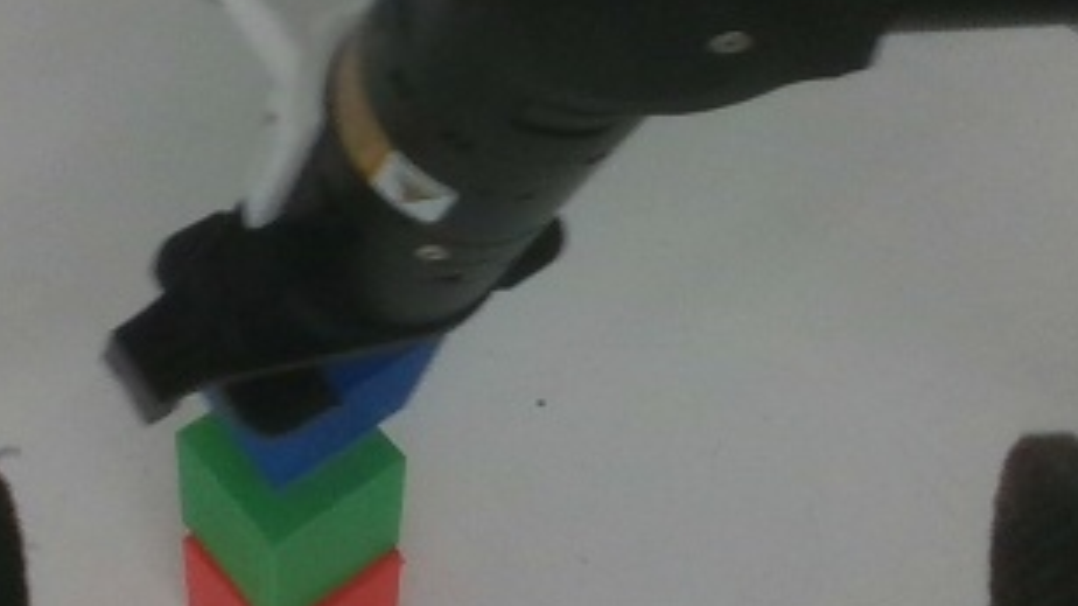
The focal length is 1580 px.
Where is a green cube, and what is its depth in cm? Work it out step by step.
Location: (295, 534)
Opposite edges: (186, 518), (396, 536)
Apparent span = √((396 − 186)² + (536 − 518)²) = 211 px
Actual span ≈ 6.4 cm
Distance = focal length × actual span ÷ apparent span = 1580 × 6.4 ÷ 211 = 47.9 cm
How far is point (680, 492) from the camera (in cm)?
59.8
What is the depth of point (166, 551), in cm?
57.2
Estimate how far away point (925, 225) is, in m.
0.698
